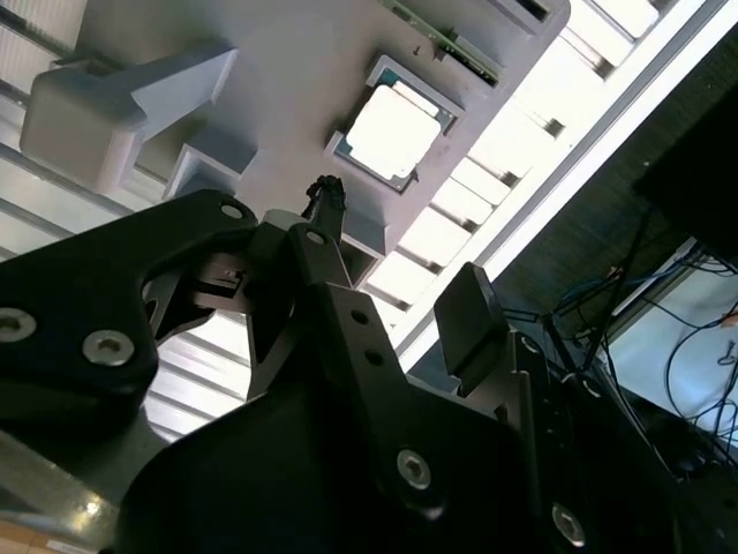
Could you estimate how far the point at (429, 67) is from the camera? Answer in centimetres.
It's about 25.1 cm away.
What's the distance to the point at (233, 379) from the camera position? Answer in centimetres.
Around 39.1 cm.
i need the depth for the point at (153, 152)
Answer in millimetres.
The camera is 285 mm from the point at (153, 152).
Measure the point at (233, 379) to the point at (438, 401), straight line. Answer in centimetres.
Roughly 33.4 cm.
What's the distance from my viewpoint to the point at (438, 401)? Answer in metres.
Maybe 0.090 m.
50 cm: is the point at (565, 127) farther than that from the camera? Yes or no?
No.
